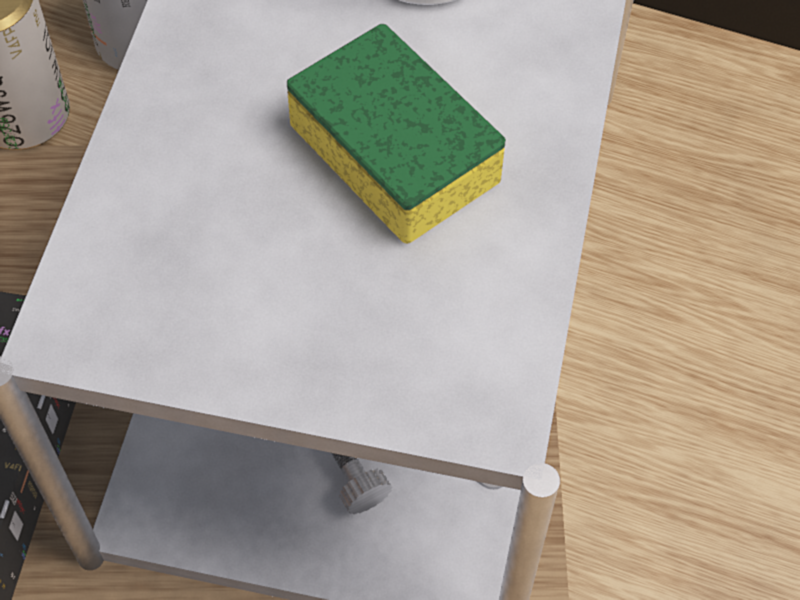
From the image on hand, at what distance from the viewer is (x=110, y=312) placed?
627mm

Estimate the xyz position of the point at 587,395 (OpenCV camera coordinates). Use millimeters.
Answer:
(116, 59, 864)

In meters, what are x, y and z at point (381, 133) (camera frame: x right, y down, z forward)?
(-0.008, -0.076, 0.637)

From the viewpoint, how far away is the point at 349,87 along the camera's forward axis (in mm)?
651

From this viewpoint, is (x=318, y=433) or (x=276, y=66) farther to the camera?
(x=276, y=66)

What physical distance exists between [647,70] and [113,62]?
0.377 m

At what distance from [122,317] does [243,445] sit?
21.9 cm

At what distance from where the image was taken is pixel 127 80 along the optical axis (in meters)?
0.696

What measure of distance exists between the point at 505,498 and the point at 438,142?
0.261 m

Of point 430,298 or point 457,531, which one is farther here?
point 457,531

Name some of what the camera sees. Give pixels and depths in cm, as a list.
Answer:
- bolt (361,485): 78.5 cm

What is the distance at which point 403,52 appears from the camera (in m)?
0.662

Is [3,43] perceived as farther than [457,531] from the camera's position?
Yes

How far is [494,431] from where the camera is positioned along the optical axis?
0.598 meters

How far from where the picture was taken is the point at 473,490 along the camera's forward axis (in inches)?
32.08

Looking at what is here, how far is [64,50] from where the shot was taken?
1.004 m

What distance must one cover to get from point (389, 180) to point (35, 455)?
21.7 cm

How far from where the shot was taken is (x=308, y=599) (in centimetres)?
78.8
